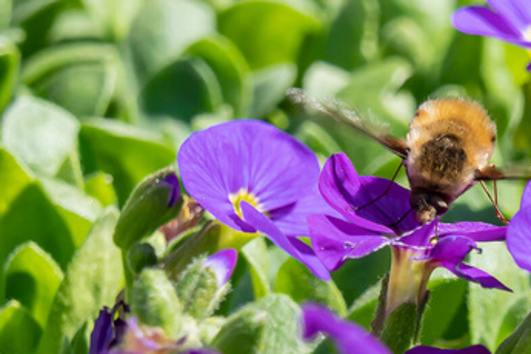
how far away is the purple flower near [390, 227] from the camera in this shot 13.2 cm.
For the bee fly and the point at [248, 342], whose distance to the camera is larger? The bee fly.
What's the depth to the point at [325, 242]? 12.7 cm.
Tell me the distance from the camera to the point at [253, 140]. 13.4 cm.
Depth of the point at [108, 265] from the viewer? 14.4 cm.
What distance separates the bee fly near [433, 150] from the point at [325, 242]? 1.4 cm.
